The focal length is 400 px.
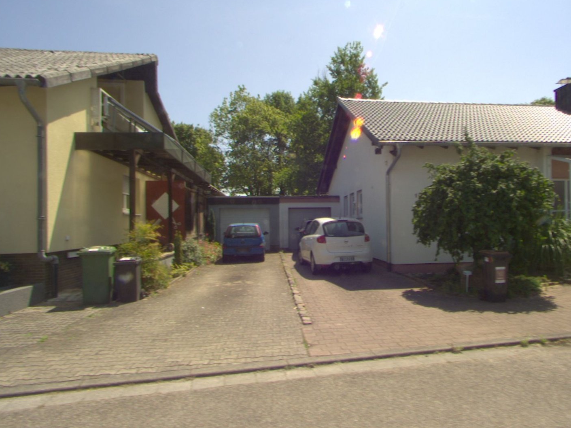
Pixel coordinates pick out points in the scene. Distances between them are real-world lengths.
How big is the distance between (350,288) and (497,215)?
3.47 metres

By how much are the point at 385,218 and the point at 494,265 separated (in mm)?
5341

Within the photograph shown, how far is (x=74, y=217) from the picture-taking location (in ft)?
31.4

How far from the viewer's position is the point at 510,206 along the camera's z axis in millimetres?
7201

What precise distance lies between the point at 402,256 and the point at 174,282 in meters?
6.28

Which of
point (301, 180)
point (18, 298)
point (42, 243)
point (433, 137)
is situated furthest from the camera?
point (301, 180)

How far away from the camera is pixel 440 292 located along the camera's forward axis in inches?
317

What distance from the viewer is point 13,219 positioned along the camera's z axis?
8467 millimetres

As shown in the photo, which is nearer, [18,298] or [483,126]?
[18,298]

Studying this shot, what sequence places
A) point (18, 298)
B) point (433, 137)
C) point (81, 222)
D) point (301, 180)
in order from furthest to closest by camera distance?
point (301, 180) > point (433, 137) > point (81, 222) > point (18, 298)

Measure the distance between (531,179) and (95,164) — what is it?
1019 cm

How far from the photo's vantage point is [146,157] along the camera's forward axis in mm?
10890

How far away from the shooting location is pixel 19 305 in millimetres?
7711

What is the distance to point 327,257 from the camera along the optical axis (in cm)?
1073

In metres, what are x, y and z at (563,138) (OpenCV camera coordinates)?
(8.21, -2.14, 11.01)

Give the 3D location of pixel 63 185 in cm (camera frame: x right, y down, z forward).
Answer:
(-474, -58, 911)

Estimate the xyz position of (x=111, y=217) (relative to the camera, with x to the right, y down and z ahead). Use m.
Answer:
(-4.83, 0.09, 11.72)

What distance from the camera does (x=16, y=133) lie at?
8535 mm

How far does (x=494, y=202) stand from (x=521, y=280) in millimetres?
1929

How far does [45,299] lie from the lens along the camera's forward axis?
27.9ft

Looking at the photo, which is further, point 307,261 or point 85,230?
point 307,261

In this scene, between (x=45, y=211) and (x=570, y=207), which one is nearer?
(x=45, y=211)

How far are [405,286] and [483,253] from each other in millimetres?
2213
